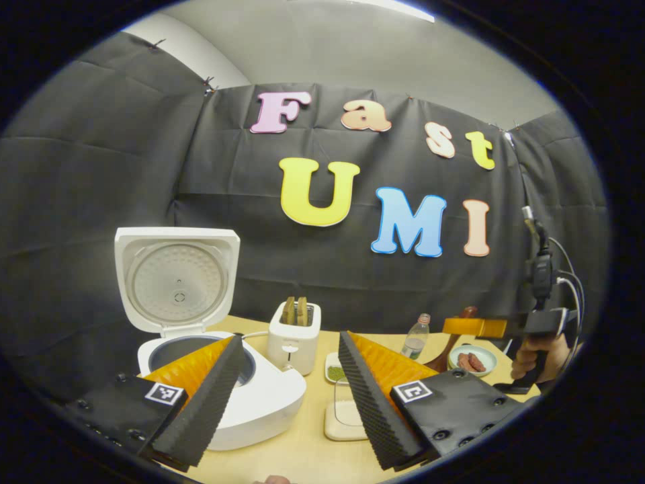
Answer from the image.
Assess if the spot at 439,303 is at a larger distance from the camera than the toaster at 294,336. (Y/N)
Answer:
Y
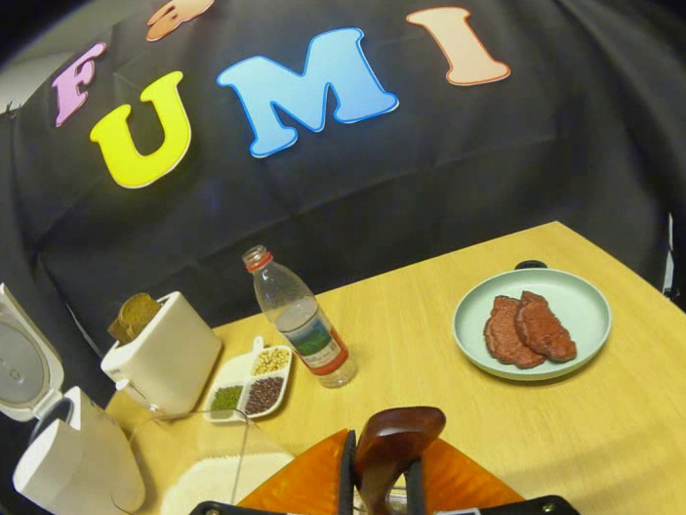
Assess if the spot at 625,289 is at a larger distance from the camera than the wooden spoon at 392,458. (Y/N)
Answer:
Y
